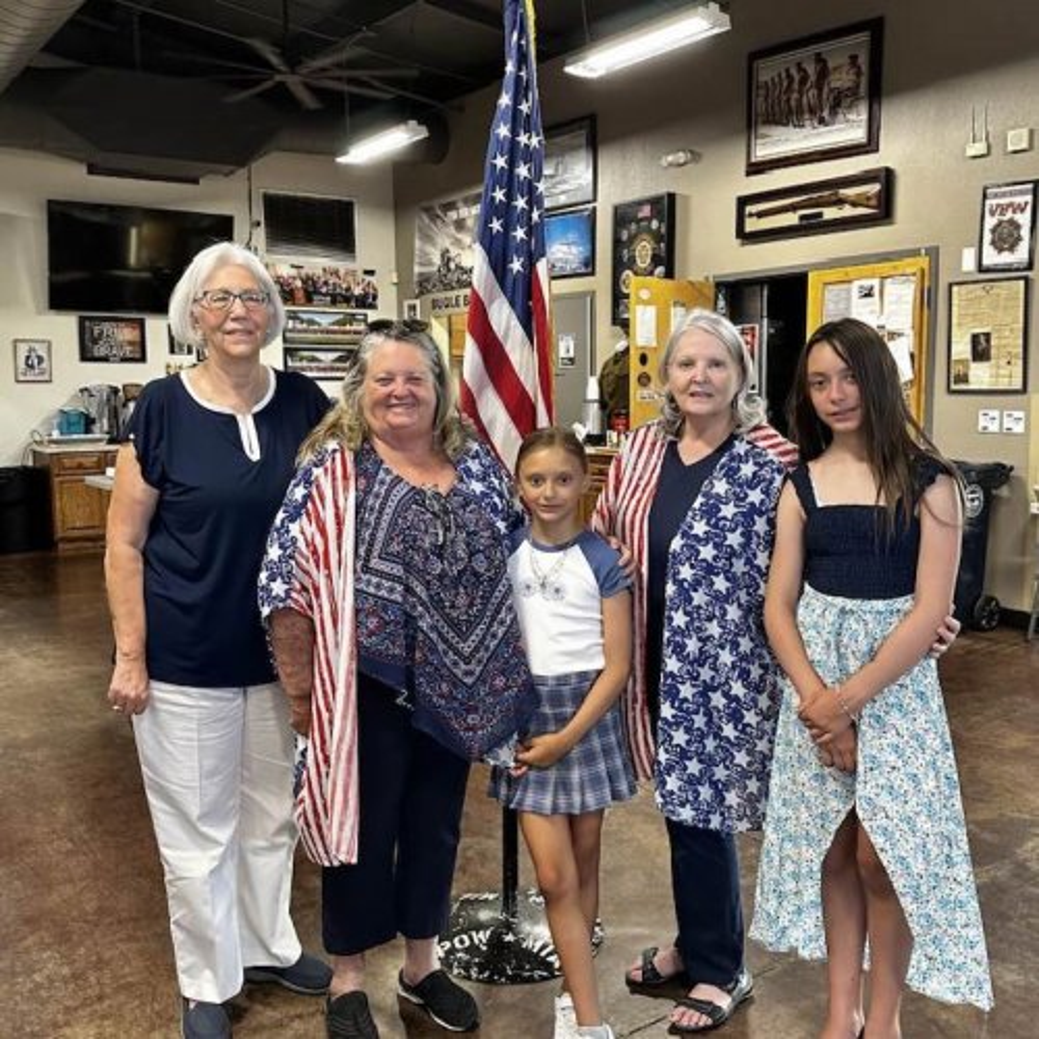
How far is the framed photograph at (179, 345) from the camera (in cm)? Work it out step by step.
Edges: (168, 323), (168, 354)
Real span ~ 31.7 cm
Span in the image = 354 - 323 = 31 px
Focal length ~ 1060 px
Depth = focal length * real span / span in the image = 1060 * 31.7 / 31 = 1083.9 cm
